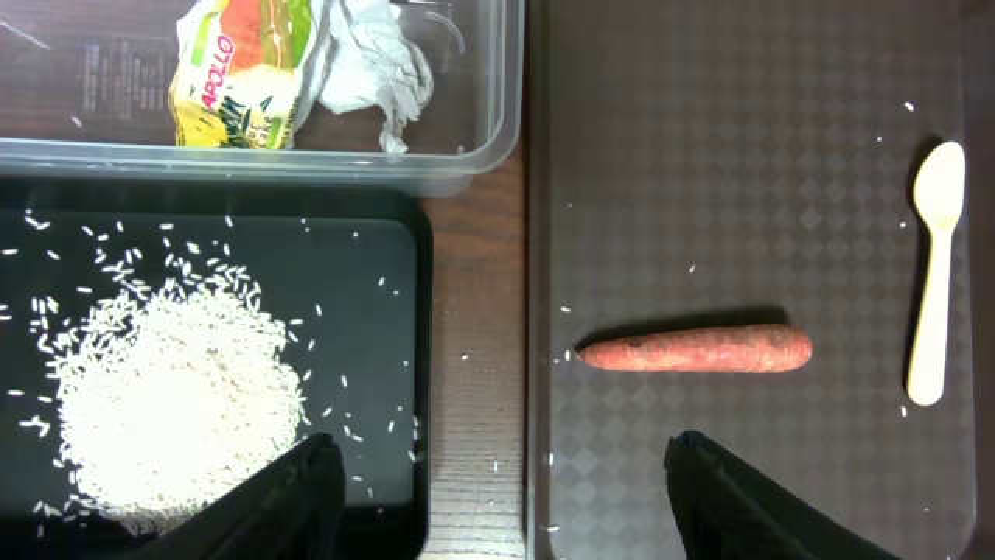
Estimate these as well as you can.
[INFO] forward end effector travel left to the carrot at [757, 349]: 158 mm
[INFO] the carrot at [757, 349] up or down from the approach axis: down
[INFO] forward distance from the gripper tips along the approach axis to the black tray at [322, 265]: 178 mm
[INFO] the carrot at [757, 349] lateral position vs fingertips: right by 139 mm
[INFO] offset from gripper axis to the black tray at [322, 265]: left by 96 mm, then down by 40 mm
